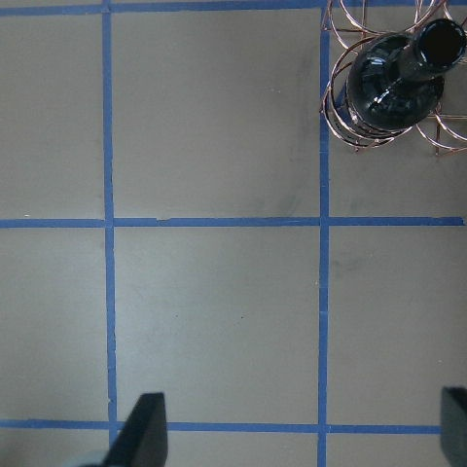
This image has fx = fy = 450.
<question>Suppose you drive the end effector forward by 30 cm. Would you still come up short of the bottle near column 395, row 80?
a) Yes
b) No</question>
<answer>b</answer>
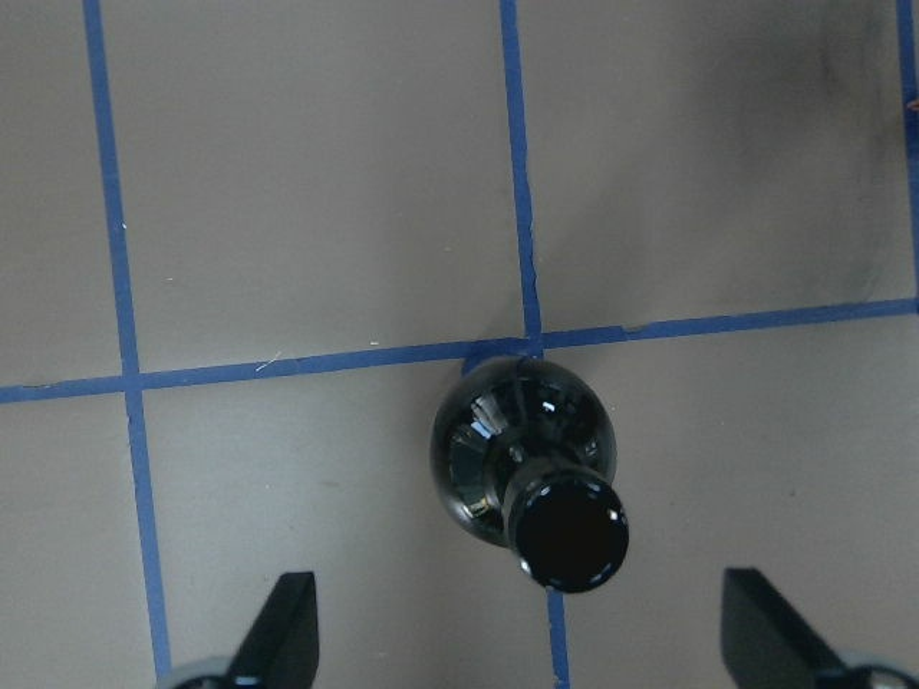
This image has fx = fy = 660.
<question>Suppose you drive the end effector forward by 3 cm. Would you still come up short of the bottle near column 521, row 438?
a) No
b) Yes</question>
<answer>b</answer>
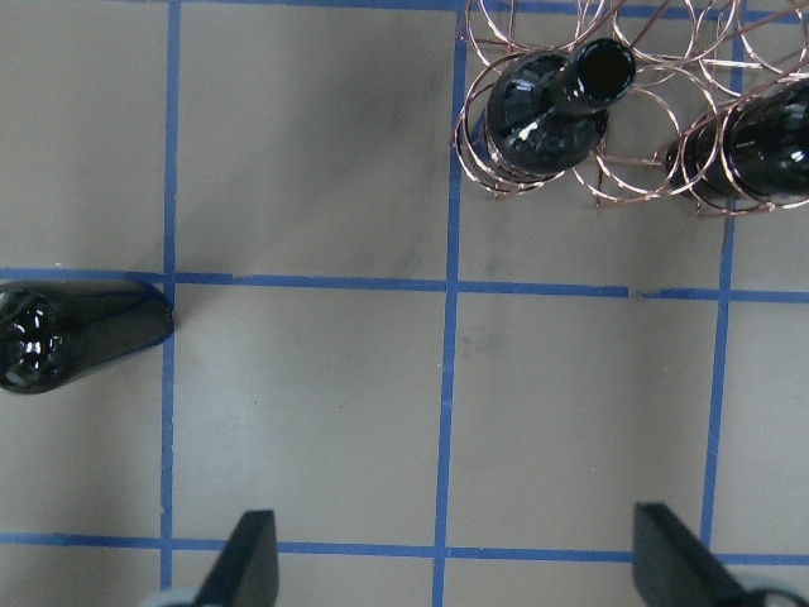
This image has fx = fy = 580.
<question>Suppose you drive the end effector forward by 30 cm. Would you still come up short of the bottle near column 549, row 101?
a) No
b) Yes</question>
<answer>a</answer>
